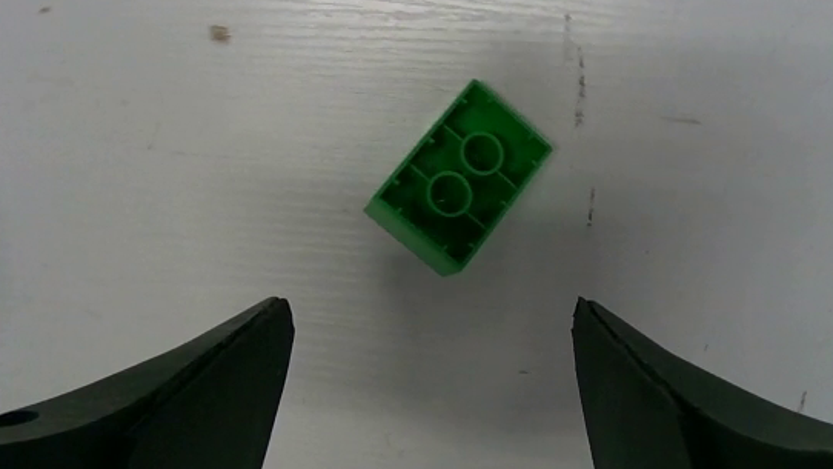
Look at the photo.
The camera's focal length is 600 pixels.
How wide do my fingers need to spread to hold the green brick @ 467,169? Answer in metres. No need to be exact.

0.03 m

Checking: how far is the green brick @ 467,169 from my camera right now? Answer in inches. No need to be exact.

7 in

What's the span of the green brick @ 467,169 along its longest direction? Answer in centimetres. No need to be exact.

5 cm

